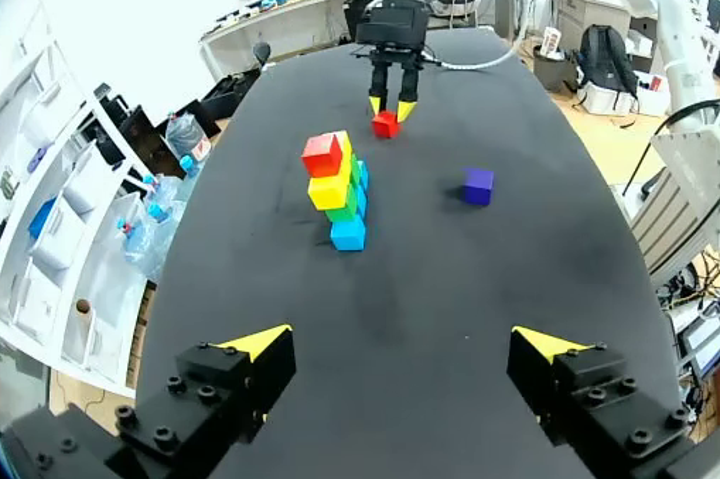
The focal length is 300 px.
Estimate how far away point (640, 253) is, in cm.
27.6
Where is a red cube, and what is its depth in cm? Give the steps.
Location: (321, 156)
Edges: (303, 160), (341, 151)
Size in the image = sqrt((341 - 303)^2 + (160 - 151)^2) = 39 px
Actual size: about 3.7 cm
Distance = focal length * actual size / size in the image = 300 * 3.7 / 39 = 28.5 cm
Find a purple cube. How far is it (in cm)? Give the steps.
Location: (478, 181)
Edges: (475, 204), (480, 169)
Size in the image = sqrt((480 - 475)^2 + (204 - 169)^2) = 35 px
Actual size: about 4.2 cm
Distance = focal length * actual size / size in the image = 300 * 4.2 / 35 = 36.0 cm
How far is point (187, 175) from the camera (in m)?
1.186
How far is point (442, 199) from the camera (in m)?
0.364
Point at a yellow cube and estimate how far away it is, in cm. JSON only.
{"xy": [327, 191], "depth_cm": 28.2}
